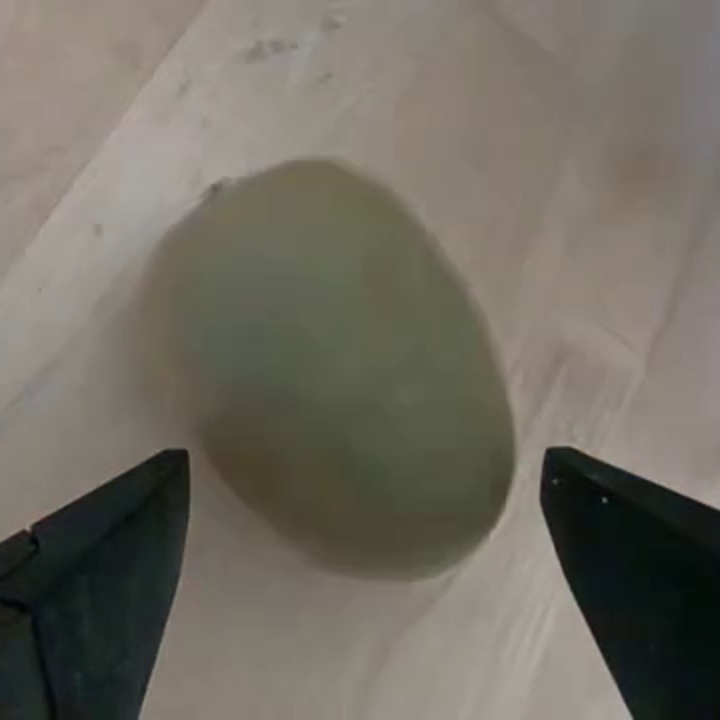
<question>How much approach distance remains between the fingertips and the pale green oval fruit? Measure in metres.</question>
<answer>0.032</answer>
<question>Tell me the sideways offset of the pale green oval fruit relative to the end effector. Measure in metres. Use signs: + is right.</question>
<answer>-0.005</answer>
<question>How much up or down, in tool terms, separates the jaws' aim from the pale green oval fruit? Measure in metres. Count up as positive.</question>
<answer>+0.012</answer>
